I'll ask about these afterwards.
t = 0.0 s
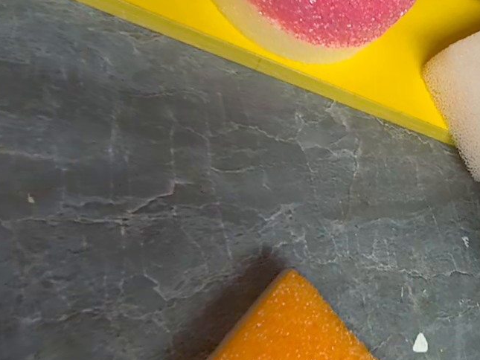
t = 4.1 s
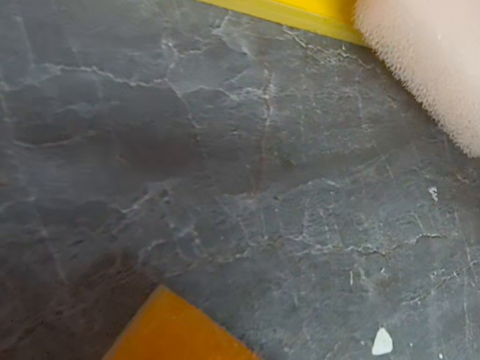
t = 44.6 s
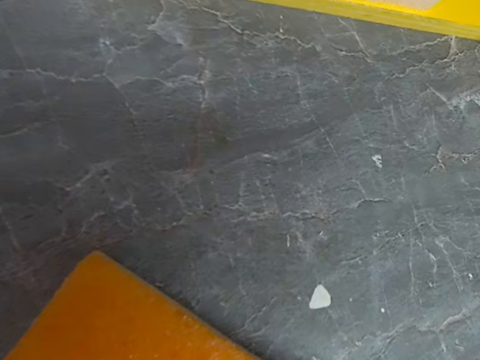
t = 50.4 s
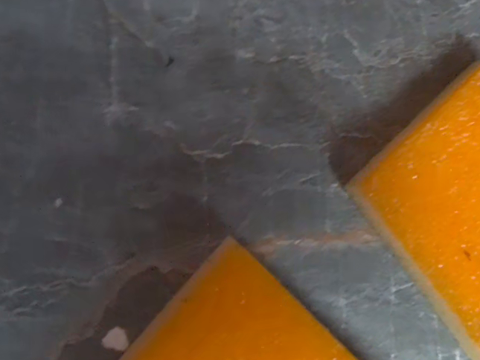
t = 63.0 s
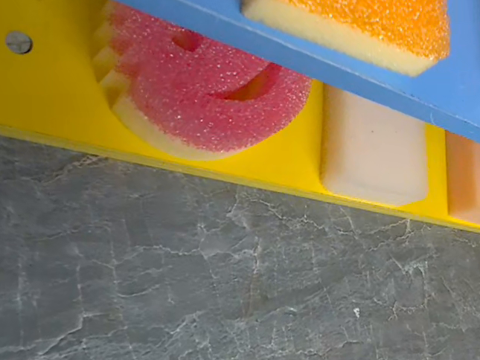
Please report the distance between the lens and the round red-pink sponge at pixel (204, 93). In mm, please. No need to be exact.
248
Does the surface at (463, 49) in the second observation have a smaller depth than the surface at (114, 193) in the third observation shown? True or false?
True.
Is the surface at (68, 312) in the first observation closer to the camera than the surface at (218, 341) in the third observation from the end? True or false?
False.
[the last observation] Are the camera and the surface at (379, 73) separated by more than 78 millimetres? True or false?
True.
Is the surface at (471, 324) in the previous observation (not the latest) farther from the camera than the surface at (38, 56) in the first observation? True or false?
False.
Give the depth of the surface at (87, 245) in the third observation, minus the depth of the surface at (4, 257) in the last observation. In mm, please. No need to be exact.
-60
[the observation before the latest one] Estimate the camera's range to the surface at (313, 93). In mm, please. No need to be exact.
168
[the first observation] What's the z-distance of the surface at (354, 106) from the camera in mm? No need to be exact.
254
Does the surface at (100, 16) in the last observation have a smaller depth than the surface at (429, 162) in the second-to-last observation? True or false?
False.
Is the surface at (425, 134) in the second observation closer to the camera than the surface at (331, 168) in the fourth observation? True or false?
False.
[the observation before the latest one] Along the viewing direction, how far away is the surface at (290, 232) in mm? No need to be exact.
168
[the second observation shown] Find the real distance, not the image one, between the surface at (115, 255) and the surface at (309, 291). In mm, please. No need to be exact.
59
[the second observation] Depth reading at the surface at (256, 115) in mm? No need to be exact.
176
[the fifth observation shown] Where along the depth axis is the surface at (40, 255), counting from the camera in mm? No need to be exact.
256
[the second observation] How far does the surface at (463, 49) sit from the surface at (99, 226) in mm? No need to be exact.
123
